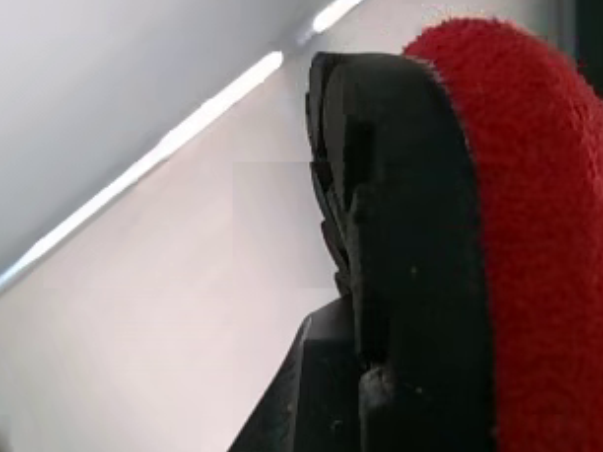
Question: How far is the surface at (408, 202) from me, looking through this camera? I need it in inches.
Answer: 2.5 in

Question: How far from the camera would you say the surface at (580, 117) is? I need it in inches.
Answer: 2.5 in

Question: Where along the depth axis is the surface at (519, 149), counting from the camera? I need it in inches.
Answer: 2.5 in

Question: What's the spatial distance between the surface at (442, 137) and the surface at (422, 310)? I need it in inches.
Answer: 0.6 in

Question: So how far away from us is the surface at (353, 89) in this picture? I need it in inches.
Answer: 2.8 in

Question: Measure the surface at (353, 89) to the surface at (580, 117), straight line. I need it in inches.
Answer: 0.8 in

Question: What's the depth of the surface at (531, 158) in this frame? I need it in inches.
Answer: 2.5 in

